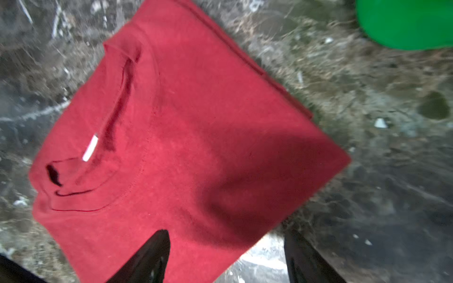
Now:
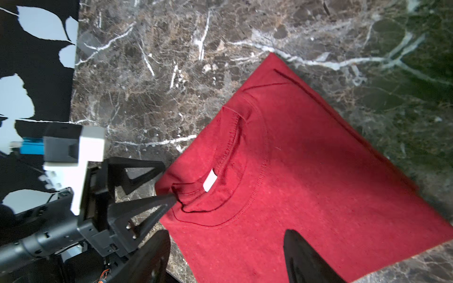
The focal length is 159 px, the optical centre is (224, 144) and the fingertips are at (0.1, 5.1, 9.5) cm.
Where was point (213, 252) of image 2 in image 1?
[103, 245]
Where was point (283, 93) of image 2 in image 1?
[174, 21]
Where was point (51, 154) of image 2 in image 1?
out of view
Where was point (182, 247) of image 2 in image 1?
[67, 248]
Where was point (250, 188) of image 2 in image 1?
[140, 147]
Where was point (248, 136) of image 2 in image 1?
[138, 81]
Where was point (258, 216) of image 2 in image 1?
[151, 183]
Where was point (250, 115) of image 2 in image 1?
[139, 54]
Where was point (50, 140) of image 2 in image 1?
out of view
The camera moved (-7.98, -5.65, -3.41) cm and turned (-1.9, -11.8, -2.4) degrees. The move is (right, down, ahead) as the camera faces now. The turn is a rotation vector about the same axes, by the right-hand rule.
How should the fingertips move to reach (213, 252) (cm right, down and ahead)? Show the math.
Match in image 1: (103, 245)
Lens distortion: small
With the camera's turn undone = (103, 245) rotated by (1.9, 11.8, 2.4) degrees = (147, 223)
Disparity in x = 147 - 213 = -66 px
Pixels from centre = 147 - 224 = -77 px
Depth = (focal length * move right - pixels from centre * move ahead) / disparity = (159 * (-7.98) - (-77) * (-3.41)) / (-66) = (-1268.82 - 262.57) / (-66) = -1531.39 / (-66) = 23.2 cm
Right of the camera: about -1.6 cm
Down from the camera: about 14.7 cm
From the fingertips = (right, down, depth) - fingertips = (-1.6, 14.7, 23.2) - (0.1, 5.1, 9.5) = (-1.7, 9.6, 13.7) cm
If I closed now, would that point be between the fingertips? no
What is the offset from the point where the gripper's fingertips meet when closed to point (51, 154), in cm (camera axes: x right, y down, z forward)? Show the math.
Match in image 1: out of view, so can't triangulate
Depth by eye: about 16.5 cm
Right of the camera = (x - centre x) * depth / focal length = (51 - 224) * 16.5 / 159 = -18.0 cm
Down from the camera = (y - centre y) * depth / focal length = (154 - 144) * 16.5 / 159 = 1.0 cm
From the fingertips = (right, down, depth) - fingertips = (-18.0, 1.0, 16.5) - (0.1, 5.1, 9.5) = (-18.1, -4.1, 7.0) cm
If I closed now, would that point be between the fingertips? no
